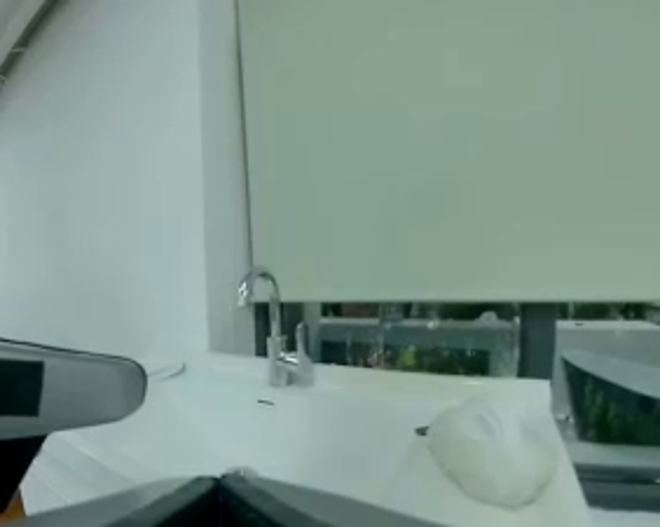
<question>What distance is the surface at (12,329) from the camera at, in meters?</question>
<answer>Approximately 1.493 m</answer>
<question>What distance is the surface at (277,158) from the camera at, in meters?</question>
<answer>Approximately 1.029 m</answer>
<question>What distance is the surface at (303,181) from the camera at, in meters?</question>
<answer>Approximately 0.999 m</answer>
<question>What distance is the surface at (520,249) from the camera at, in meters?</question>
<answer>Approximately 0.804 m</answer>
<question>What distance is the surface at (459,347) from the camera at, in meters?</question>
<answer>Approximately 1.410 m</answer>
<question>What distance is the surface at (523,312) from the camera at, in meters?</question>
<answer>Approximately 0.830 m</answer>
